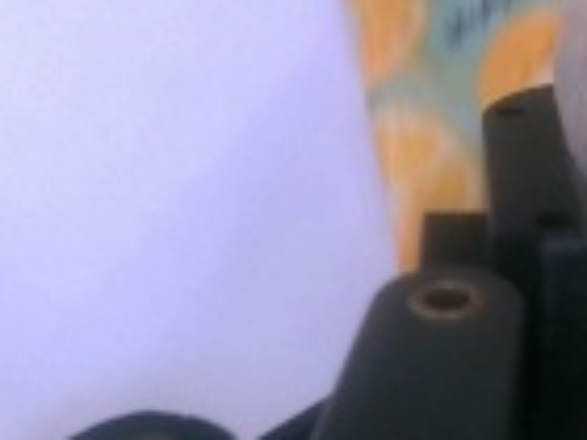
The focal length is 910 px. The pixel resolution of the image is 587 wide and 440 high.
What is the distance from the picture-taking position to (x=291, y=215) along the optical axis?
236 mm

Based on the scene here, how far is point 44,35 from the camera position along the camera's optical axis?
0.933 ft

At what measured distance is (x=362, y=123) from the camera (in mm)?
237

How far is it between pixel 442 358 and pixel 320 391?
147 mm

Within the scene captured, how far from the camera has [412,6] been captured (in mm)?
232

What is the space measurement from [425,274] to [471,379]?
0.02 m

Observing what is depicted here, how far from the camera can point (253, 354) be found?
0.23 meters

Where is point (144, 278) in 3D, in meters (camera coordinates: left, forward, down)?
(0.036, 0.245, 0.015)

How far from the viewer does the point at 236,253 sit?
23.8 centimetres

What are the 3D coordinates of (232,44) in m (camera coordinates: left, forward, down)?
(0.015, 0.260, -0.048)

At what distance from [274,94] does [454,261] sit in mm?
157

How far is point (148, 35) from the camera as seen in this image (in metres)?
0.27

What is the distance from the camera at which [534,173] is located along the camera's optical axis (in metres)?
0.10

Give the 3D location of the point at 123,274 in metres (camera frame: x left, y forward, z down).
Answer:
(0.041, 0.248, 0.014)

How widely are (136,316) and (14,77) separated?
85 millimetres

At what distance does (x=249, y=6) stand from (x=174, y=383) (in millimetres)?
105

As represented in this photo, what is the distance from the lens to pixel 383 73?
0.755 ft
